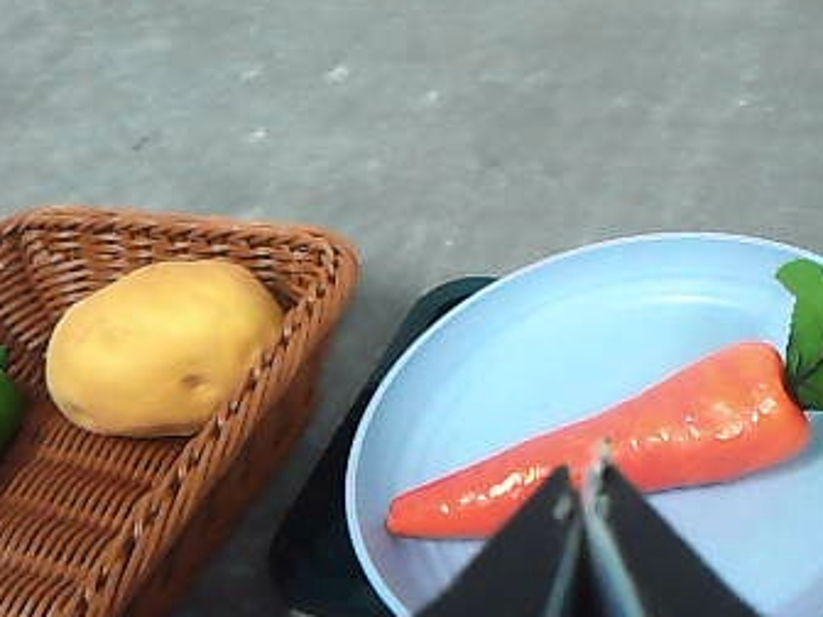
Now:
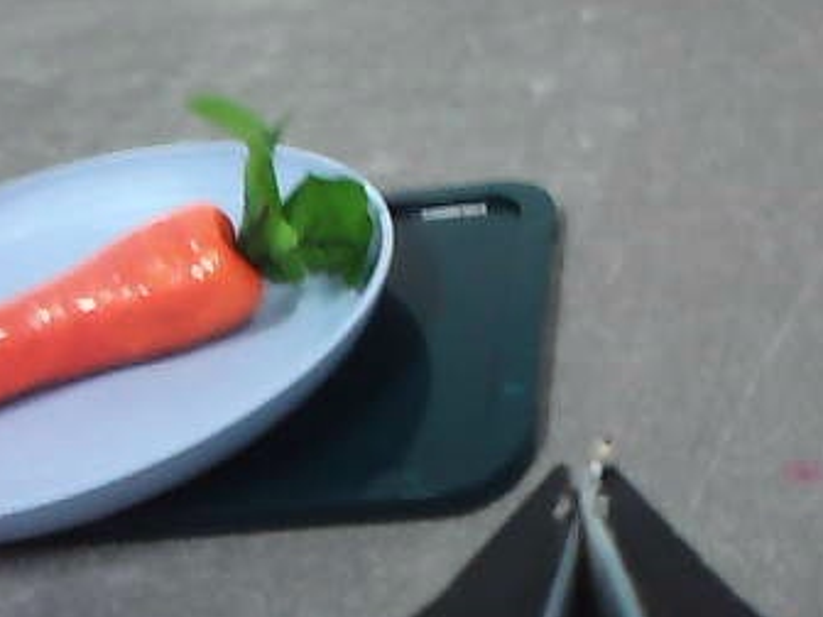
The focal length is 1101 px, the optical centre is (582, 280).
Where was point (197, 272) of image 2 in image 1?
[755, 417]
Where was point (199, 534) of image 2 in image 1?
out of view
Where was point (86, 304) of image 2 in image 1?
[657, 440]
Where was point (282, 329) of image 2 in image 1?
[822, 469]
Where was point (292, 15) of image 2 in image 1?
[764, 30]
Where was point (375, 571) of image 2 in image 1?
out of view
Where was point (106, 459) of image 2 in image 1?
hidden
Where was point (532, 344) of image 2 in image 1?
out of view
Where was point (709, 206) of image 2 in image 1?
out of view
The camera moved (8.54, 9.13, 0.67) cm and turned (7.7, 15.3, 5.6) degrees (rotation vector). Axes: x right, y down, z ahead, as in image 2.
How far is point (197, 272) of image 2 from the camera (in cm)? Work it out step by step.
Match in image 1: (755, 417)
Lens distortion: small
Corrected for the turn = (755, 417) rotated by (-7.7, -15.3, -5.6) degrees = (480, 566)
Shift in y = 566 - 272 = 294 px
Pixels from centre = 566 - 280 = 286 px
Depth = (focal length * move down - pixels from centre * move ahead) / shift = (1101 * 9.13 - 286 * 0.67) / 294 = (10052.13 - 191.62) / 294 = 9860.51 / 294 = 33.5 cm
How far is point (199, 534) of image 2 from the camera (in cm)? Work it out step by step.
Match in image 1: out of view, so can't triangulate
Depth by eye ≈ 29.5 cm
